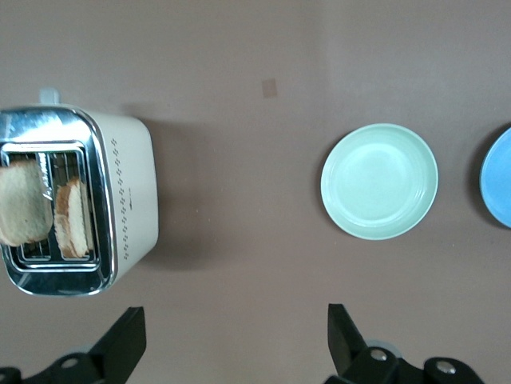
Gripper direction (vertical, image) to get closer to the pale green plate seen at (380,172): up.
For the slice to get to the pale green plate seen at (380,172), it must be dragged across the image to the right.
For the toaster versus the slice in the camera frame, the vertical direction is up.
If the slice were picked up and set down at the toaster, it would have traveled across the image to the right.
